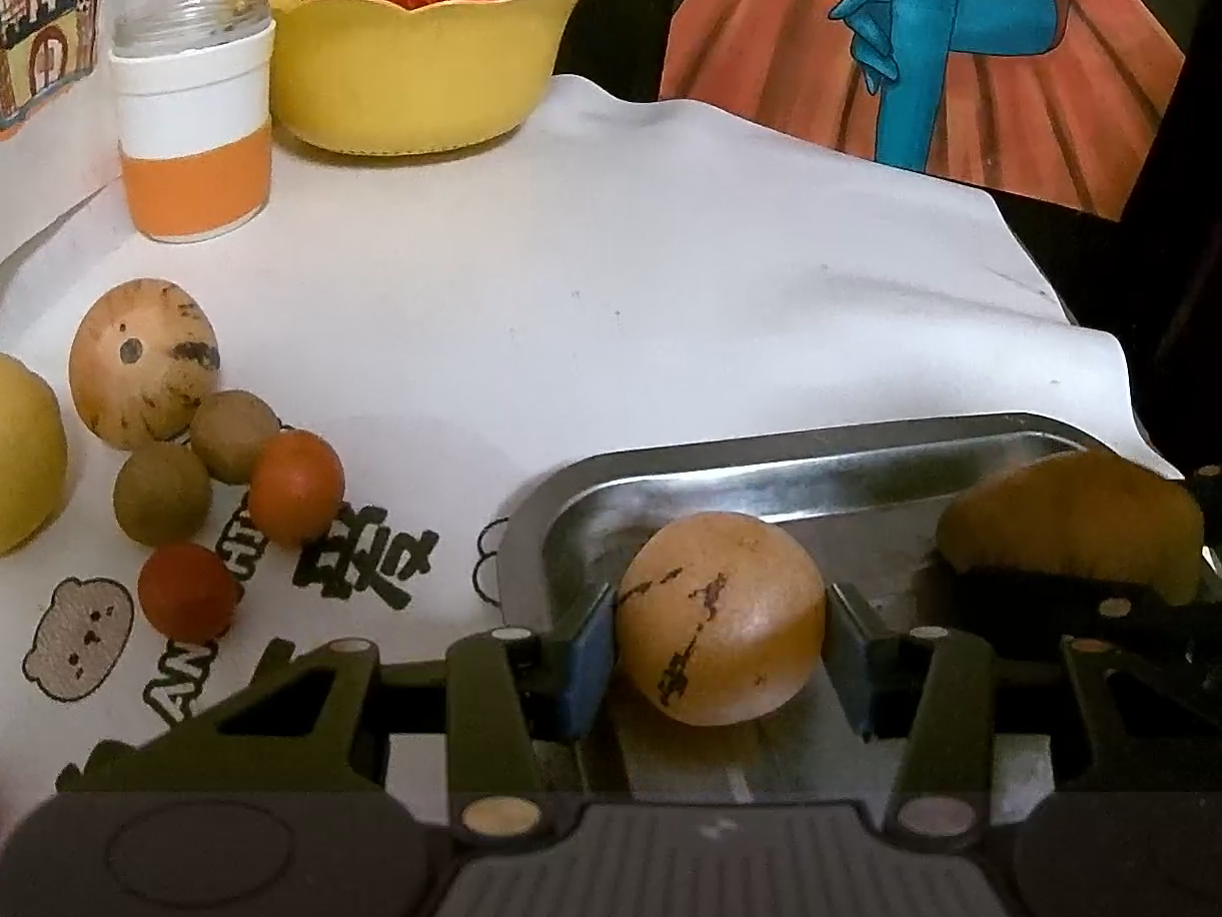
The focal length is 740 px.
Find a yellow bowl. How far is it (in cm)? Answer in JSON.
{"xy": [370, 76], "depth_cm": 30.8}
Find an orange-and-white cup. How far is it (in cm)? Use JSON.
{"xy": [192, 63], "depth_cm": 22.7}
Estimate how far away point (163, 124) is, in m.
0.237
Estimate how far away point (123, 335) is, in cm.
16.4
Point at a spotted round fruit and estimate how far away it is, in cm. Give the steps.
Pixel: (721, 601)
Opposite edges: (720, 513), (720, 724)
Span in pixels = 724 - 513 = 211 px
Physical span ≈ 4.4 cm
Distance from the camera = focal length · physical span / span in pixels = 740 · 4.4 / 211 = 15.4 cm
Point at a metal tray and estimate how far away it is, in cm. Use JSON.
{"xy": [860, 497], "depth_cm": 22.3}
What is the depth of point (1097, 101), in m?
0.740
